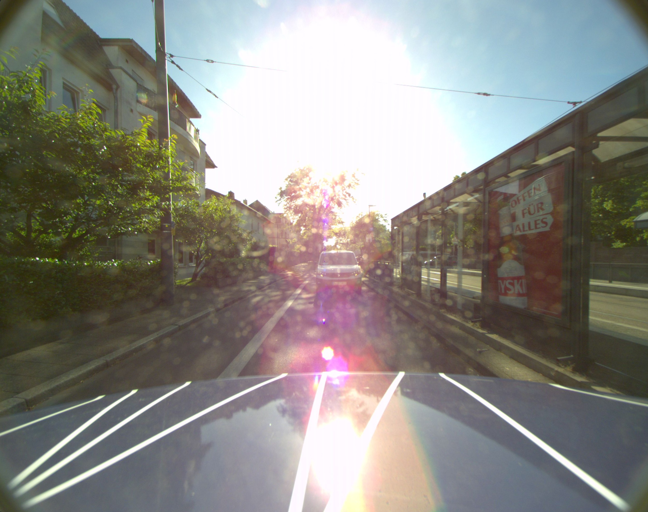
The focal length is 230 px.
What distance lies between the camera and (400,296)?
7.46 meters

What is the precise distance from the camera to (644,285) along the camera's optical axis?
9991 millimetres

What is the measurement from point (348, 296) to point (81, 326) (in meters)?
7.38

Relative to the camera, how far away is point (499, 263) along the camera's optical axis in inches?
132

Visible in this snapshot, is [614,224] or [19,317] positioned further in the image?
[614,224]

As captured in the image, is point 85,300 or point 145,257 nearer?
point 85,300

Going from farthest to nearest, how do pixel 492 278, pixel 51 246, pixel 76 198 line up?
pixel 51 246
pixel 76 198
pixel 492 278

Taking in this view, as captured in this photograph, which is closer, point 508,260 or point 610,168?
point 508,260

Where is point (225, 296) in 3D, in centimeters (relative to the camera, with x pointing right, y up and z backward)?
(-386, -147, -878)

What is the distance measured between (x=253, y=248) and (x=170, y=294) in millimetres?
15573

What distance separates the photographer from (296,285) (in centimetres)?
1278

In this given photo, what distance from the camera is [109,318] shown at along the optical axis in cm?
497

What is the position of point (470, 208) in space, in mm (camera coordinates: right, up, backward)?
(3129, 1082, -4901)

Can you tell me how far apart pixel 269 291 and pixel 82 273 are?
6782 millimetres

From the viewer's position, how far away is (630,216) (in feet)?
86.3

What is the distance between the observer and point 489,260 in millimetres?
3506

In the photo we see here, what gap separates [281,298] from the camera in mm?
8914

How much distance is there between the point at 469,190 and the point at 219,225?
11.4 metres

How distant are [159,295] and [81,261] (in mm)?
2950

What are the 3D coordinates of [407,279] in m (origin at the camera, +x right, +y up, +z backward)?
(2.61, -0.67, -7.26)

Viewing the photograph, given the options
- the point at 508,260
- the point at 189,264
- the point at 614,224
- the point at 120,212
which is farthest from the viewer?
the point at 614,224

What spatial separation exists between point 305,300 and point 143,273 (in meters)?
4.93

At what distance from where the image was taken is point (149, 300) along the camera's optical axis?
607 cm
